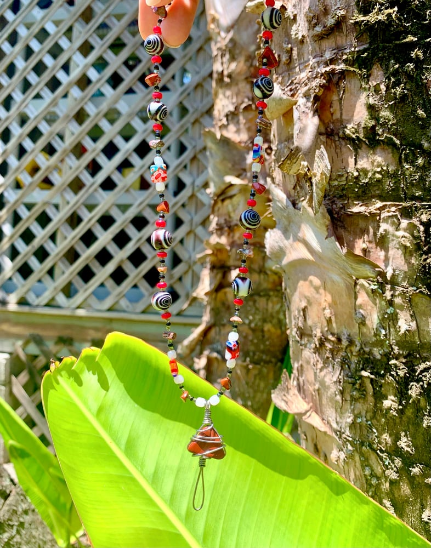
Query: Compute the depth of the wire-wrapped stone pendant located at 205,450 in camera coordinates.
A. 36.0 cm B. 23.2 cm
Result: A
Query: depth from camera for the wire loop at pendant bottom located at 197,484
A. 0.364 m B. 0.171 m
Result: A
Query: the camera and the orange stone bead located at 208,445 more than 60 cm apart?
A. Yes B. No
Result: B
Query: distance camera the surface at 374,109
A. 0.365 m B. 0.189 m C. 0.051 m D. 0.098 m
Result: A
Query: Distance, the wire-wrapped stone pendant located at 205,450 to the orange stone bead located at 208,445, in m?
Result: 0.003 m.
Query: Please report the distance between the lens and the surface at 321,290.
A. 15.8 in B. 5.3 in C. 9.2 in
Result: A
